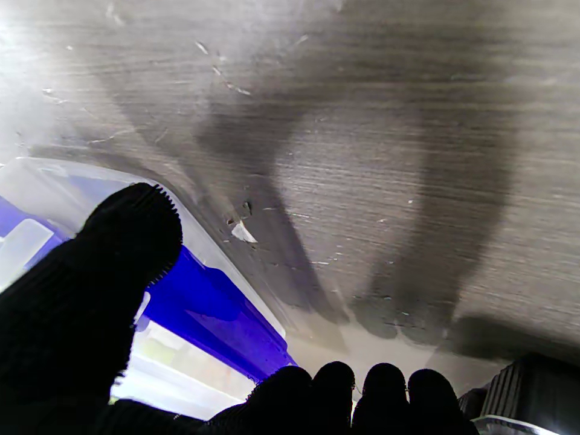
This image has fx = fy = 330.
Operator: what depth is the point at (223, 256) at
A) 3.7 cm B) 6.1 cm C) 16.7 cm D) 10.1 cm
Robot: C
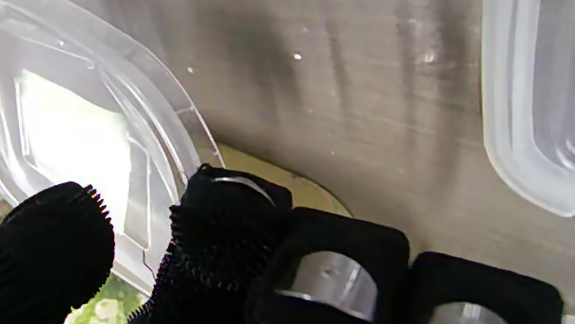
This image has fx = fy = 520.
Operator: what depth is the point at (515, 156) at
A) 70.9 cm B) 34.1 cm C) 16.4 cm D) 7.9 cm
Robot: C
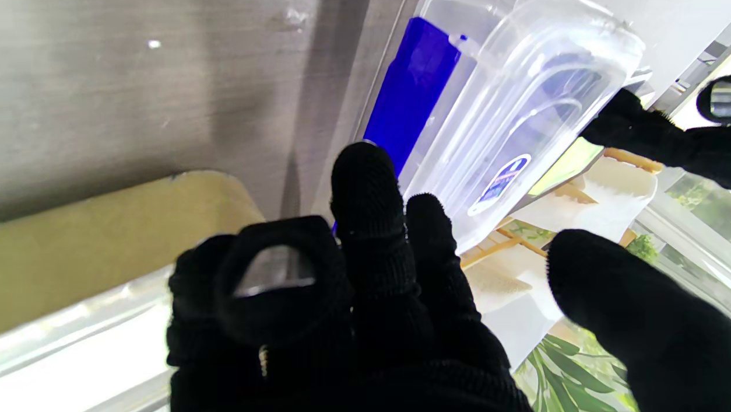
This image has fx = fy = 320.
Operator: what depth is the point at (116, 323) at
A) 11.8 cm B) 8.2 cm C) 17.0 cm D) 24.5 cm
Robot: A
